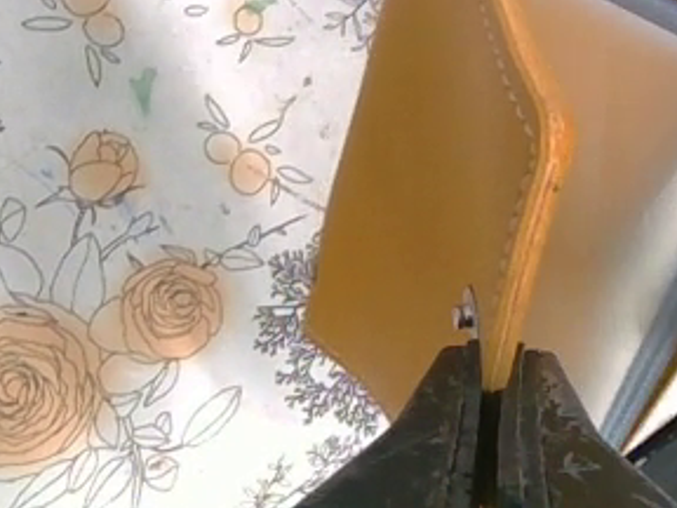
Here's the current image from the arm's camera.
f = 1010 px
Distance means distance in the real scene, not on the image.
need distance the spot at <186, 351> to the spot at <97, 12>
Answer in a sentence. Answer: The spot at <186, 351> and the spot at <97, 12> are 8.9 centimetres apart.
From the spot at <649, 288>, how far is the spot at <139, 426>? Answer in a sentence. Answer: The distance separating the spot at <649, 288> and the spot at <139, 426> is roughly 15.5 centimetres.
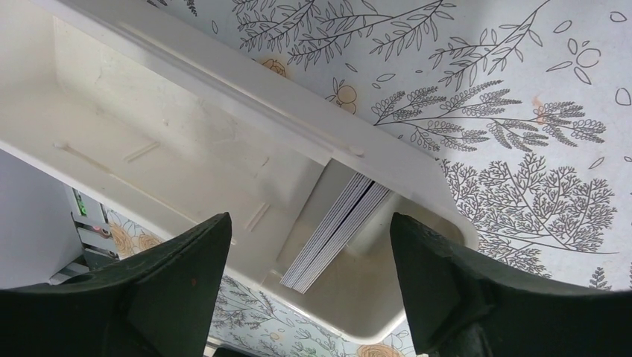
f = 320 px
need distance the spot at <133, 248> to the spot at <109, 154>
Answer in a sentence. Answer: The spot at <133, 248> and the spot at <109, 154> are 13.4 centimetres apart.
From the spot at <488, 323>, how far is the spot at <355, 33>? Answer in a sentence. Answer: The distance separating the spot at <488, 323> and the spot at <355, 33> is roughly 13.7 centimetres.
